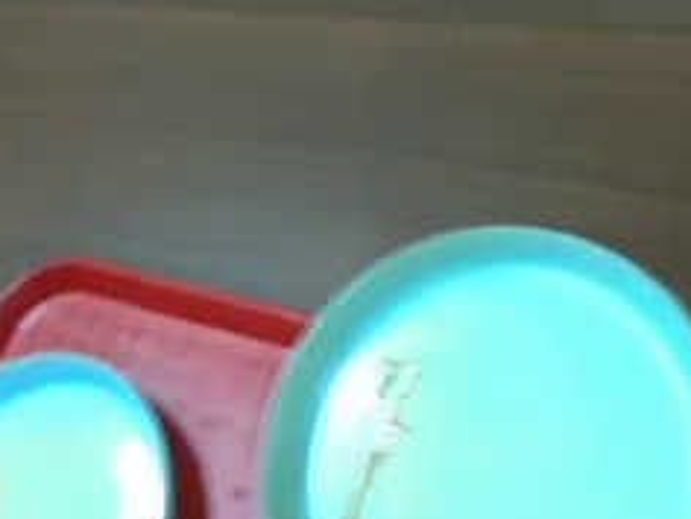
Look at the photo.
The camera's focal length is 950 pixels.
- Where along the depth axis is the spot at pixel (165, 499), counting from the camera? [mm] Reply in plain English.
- From the viewpoint of this photo, the spot at pixel (165, 499) is 416mm away.
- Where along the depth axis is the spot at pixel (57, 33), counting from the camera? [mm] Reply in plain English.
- From the viewpoint of this photo, the spot at pixel (57, 33) is 678mm away.
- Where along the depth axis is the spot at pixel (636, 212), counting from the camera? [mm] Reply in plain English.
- From the viewpoint of this photo, the spot at pixel (636, 212) is 428mm away.
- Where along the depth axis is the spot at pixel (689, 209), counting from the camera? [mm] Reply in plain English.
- From the viewpoint of this photo, the spot at pixel (689, 209) is 419mm away.
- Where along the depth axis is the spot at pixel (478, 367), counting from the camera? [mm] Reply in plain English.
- From the viewpoint of this photo, the spot at pixel (478, 367) is 393mm away.
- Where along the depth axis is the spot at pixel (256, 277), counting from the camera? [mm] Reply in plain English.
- From the viewpoint of this photo, the spot at pixel (256, 277) is 488mm away.
